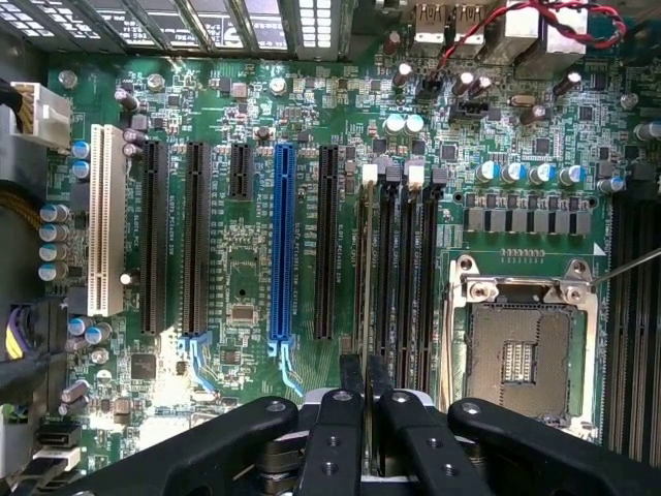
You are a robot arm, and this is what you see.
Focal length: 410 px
Q: Give me the depth of the ram at <364, 290>.
A: 194mm
Q: Give me the range from the camera to the CPU socket at <517, 358>.
A: 197mm
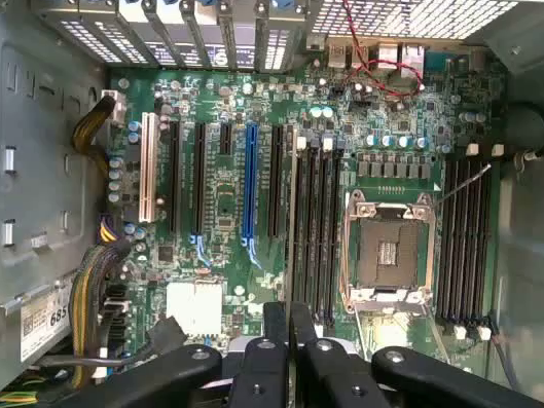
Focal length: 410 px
Q: Give me the depth of the motherboard at <221, 255>.
A: 331mm
Q: Give me the range from the camera to pixel <444, 139>.
A: 337mm
